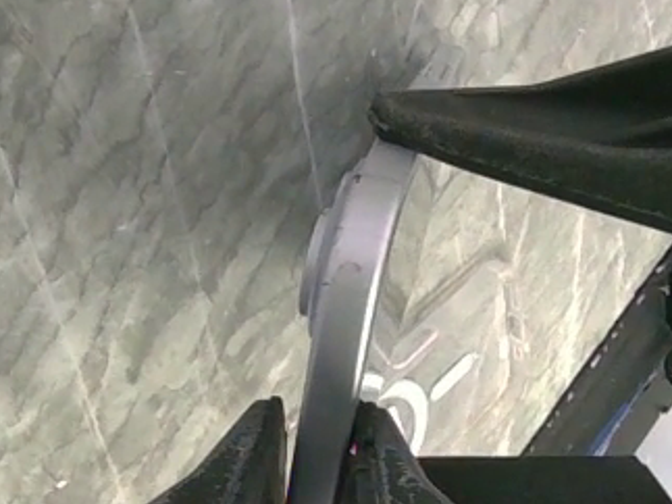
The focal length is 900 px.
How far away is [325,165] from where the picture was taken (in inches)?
9.24

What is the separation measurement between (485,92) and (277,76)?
0.241ft

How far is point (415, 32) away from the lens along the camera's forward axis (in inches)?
9.46

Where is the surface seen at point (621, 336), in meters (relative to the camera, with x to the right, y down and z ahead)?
(0.135, 0.040, 0.419)

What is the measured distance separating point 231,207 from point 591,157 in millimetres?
109

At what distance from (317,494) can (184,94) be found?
10.2cm

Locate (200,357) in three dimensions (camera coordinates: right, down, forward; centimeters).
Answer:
(-3.4, 2.7, 22.8)

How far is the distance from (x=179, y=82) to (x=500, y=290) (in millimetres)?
166

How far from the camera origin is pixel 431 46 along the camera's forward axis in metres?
0.247

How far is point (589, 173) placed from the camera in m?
0.127

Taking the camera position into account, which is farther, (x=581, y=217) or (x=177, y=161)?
(x=581, y=217)

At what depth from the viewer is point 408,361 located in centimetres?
29.7

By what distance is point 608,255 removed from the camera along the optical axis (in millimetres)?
377

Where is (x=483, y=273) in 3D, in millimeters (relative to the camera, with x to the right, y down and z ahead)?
(51, 8, 308)

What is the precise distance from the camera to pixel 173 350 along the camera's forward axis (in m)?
0.220

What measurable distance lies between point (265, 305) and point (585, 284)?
0.599 ft

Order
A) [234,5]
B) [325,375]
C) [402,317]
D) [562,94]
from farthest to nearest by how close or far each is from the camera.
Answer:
[402,317]
[234,5]
[562,94]
[325,375]

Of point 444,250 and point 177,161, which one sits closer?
point 177,161

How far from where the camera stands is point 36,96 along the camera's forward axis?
17.2cm

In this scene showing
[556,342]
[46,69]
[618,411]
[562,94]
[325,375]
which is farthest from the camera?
[618,411]

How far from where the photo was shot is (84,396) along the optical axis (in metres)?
0.205

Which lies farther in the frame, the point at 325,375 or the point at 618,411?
the point at 618,411

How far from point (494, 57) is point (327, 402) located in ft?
0.568
